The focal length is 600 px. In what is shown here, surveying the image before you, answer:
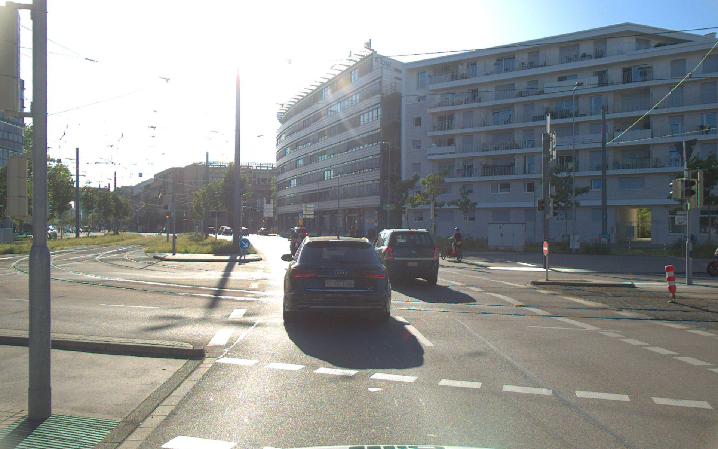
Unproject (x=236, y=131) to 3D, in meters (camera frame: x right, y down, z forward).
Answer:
(-8.68, -5.79, 40.90)

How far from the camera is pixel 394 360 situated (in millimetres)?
7511

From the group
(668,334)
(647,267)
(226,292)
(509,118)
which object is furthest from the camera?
(509,118)

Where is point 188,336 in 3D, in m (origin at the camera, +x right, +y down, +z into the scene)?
(-2.69, 1.67, 9.19)

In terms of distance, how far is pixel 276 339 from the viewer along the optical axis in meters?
8.87

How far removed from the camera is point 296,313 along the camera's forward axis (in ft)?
30.3

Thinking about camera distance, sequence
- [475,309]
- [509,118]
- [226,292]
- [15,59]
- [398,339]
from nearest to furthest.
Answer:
1. [15,59]
2. [398,339]
3. [475,309]
4. [226,292]
5. [509,118]

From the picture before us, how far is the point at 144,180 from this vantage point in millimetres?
49857

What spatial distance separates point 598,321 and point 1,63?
33.1 feet

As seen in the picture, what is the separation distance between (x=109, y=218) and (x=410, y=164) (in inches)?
1581

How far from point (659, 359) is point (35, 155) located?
7325mm

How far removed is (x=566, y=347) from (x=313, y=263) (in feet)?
12.8

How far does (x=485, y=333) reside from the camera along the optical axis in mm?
9498

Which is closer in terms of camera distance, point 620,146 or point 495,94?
point 620,146

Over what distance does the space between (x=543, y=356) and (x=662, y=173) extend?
58.9 meters

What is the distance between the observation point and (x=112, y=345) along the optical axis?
25.6ft

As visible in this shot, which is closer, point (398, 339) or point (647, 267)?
point (398, 339)

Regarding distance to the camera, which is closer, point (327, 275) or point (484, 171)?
point (327, 275)

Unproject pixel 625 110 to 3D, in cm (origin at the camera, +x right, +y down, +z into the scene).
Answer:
(2716, -1091, 6283)

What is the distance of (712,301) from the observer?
14.4 m

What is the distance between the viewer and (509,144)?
69298mm

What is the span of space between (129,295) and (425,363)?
422 inches

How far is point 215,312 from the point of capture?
12.3 meters
